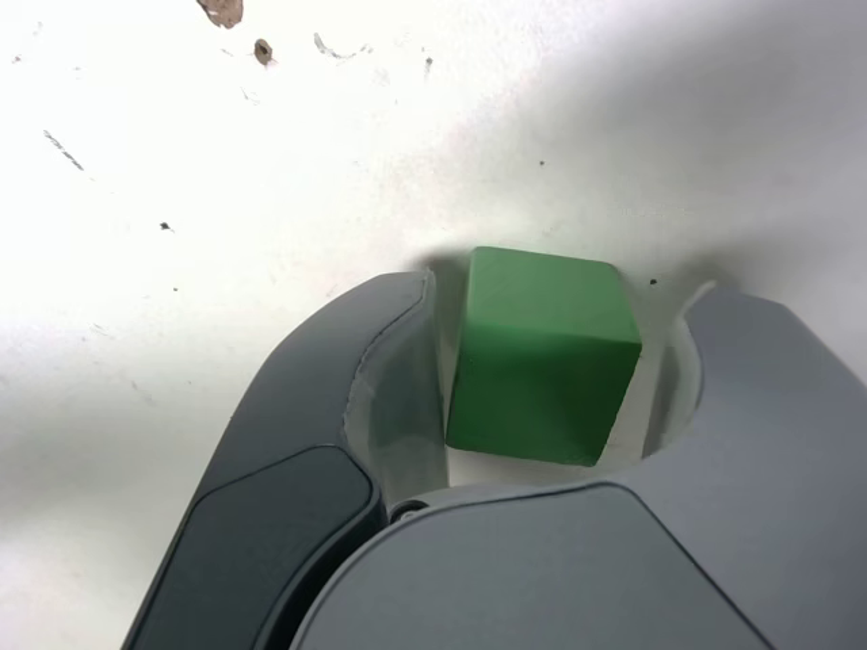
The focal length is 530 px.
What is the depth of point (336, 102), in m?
0.132
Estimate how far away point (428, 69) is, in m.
0.126
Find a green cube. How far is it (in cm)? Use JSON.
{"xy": [549, 352], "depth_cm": 11.6}
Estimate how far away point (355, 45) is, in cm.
12.5
